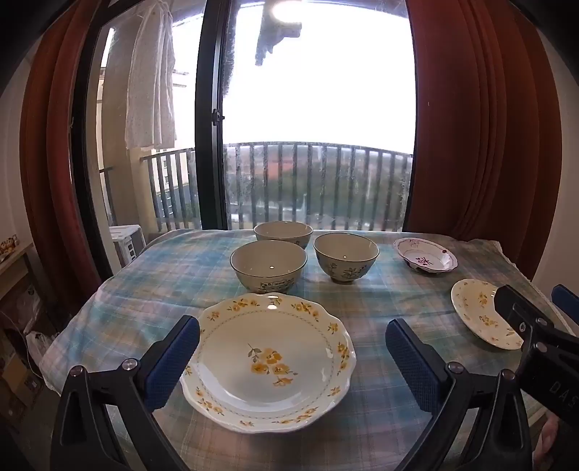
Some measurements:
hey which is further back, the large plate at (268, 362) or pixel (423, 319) pixel (423, 319)
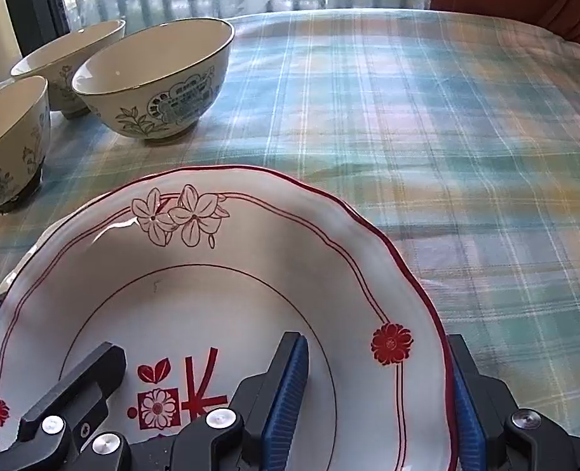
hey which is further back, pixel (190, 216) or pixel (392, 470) pixel (190, 216)
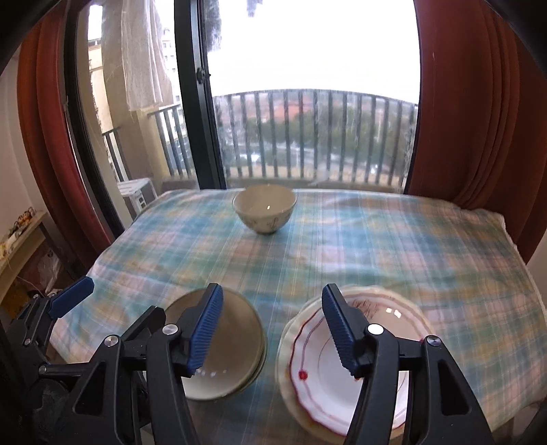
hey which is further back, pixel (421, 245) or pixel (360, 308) pixel (421, 245)
